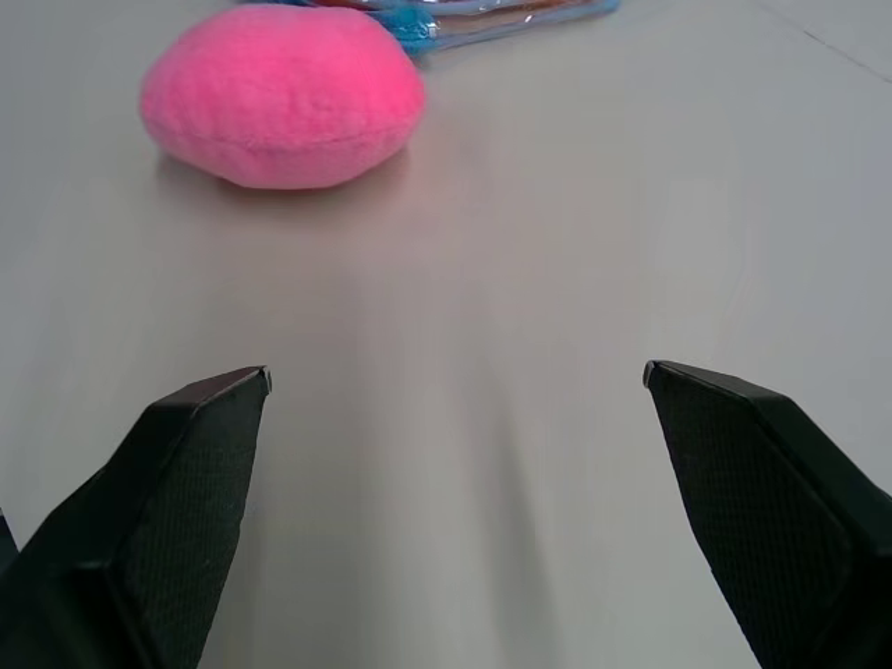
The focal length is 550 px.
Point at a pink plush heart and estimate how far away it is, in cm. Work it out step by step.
Location: (273, 96)
Edge pixels: (143, 89), (422, 104)
Apparent size = sqrt((422 - 143)**2 + (104 - 89)**2) = 279 px
True size ~ 9.3 cm
Depth = focal length * true size / apparent size = 550 * 9.3 / 279 = 18.3 cm
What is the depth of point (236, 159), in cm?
18.3
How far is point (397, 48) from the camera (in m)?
0.193
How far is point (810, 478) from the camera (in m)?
0.062
